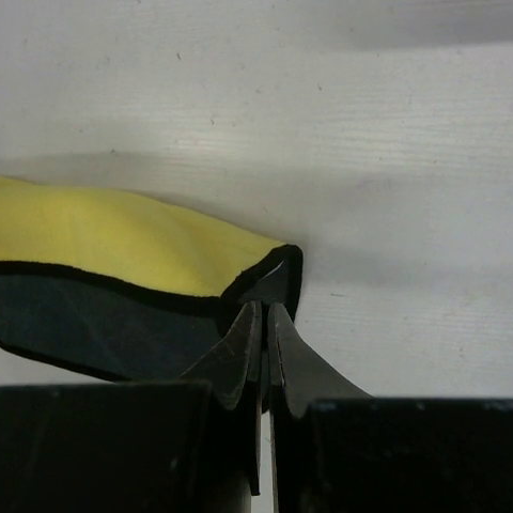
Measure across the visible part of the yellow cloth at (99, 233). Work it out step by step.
True span: about 6.0 cm
Opposite edges: (95, 273), (105, 189)
Span in the image = sqrt((105 - 95)^2 + (273 - 189)^2) = 85 px
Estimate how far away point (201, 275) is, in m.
0.255
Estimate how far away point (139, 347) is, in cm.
35.9
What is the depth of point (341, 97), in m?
0.287
